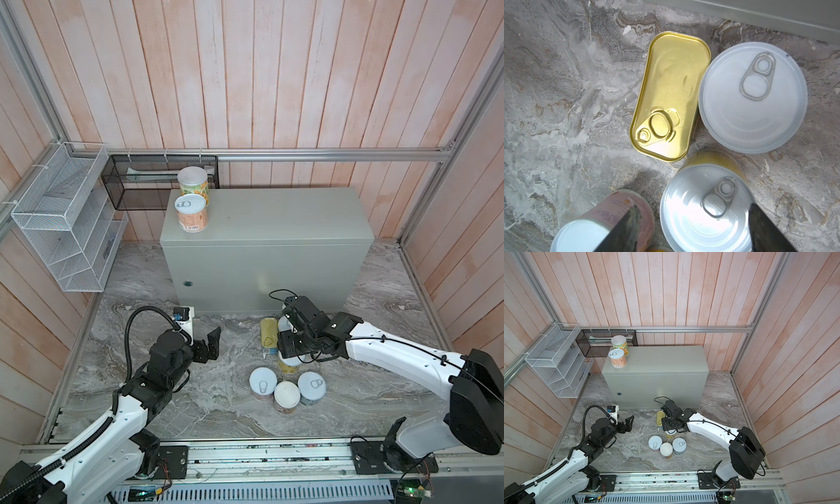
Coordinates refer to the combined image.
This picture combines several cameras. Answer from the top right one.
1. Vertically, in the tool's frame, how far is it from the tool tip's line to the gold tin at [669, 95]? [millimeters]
Up: 41 mm
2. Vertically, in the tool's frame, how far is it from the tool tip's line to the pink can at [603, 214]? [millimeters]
Down: 52 mm
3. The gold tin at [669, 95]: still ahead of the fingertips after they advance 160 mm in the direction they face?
Nope
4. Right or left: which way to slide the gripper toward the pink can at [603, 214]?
Left
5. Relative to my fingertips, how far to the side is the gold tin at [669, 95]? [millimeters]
Left: 18 mm
